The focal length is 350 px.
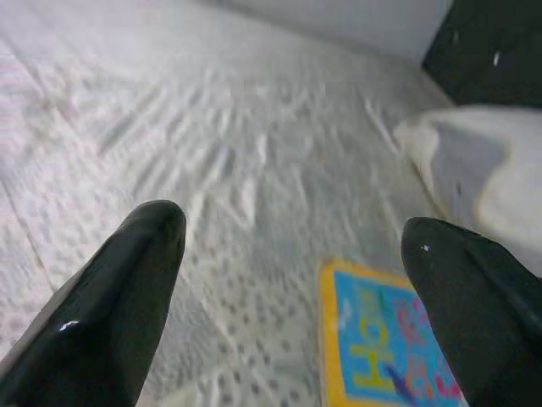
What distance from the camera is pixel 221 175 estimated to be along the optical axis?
45.8 cm

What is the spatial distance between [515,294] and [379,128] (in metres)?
0.73

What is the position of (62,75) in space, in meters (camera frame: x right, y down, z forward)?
(-0.346, -0.205, 0.553)

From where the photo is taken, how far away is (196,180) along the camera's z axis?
17.18 inches

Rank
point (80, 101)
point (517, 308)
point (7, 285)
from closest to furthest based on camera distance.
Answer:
point (517, 308) → point (7, 285) → point (80, 101)

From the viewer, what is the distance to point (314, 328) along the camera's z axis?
1.037ft

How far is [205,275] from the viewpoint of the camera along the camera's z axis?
0.33 metres

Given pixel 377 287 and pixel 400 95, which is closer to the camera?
pixel 377 287

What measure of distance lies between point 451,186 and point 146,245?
51.3 centimetres

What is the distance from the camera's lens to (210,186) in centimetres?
43.5

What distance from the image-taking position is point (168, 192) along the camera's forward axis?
1.329 feet

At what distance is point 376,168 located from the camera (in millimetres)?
605

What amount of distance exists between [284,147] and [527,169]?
331 mm

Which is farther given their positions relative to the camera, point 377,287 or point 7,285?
point 377,287

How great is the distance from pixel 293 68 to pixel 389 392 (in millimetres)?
803

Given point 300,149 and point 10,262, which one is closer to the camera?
point 10,262

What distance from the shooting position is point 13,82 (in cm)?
49.9

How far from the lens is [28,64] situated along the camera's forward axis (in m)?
0.55

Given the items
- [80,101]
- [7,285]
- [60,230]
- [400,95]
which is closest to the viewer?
[7,285]

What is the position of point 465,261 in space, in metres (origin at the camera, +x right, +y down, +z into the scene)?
(0.042, 0.013, 0.075)

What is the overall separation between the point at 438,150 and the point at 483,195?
0.15 meters

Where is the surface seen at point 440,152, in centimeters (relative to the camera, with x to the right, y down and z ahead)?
(26.7, -8.1, 55.3)
